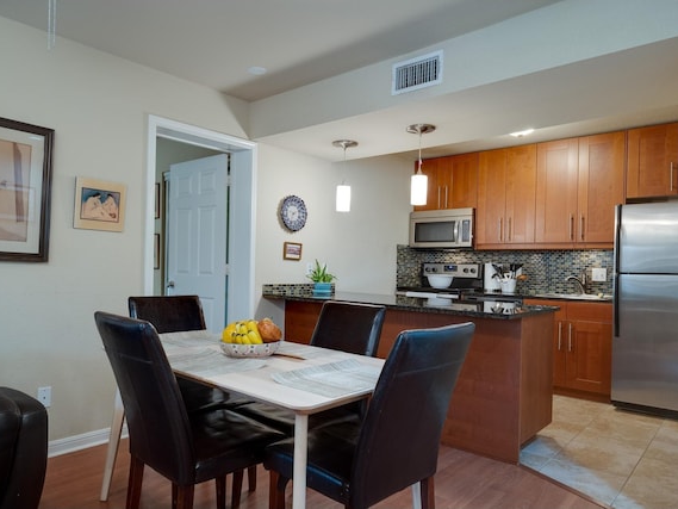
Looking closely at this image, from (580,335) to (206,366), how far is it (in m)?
3.45

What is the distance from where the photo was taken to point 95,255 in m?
2.81

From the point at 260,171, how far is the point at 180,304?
146cm

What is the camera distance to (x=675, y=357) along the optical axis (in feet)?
11.5

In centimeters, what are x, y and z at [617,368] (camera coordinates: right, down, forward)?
(217, 89, 375)

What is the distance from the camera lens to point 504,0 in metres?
2.18

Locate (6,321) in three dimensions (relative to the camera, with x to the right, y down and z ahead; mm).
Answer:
(-1721, 345, 2445)

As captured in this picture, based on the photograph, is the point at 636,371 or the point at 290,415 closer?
the point at 290,415

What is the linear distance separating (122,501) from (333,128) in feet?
8.02

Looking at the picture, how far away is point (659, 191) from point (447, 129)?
2039mm

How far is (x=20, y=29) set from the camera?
8.21 ft

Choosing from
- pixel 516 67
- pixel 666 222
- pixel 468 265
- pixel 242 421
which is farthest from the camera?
pixel 468 265

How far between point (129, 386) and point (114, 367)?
0.37 ft

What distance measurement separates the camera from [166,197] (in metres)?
4.44

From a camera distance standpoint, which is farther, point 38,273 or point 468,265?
point 468,265

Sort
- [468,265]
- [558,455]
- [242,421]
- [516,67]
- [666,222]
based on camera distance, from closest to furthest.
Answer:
[242,421], [516,67], [558,455], [666,222], [468,265]

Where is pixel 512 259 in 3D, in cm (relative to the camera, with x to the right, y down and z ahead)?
(182, 5, 502)

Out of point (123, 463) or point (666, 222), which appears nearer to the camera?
point (123, 463)

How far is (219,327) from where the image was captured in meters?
3.72

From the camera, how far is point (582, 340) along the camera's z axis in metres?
4.05

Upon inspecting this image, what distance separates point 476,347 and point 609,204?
88.4 inches

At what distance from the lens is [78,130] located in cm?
273

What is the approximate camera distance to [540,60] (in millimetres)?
2238
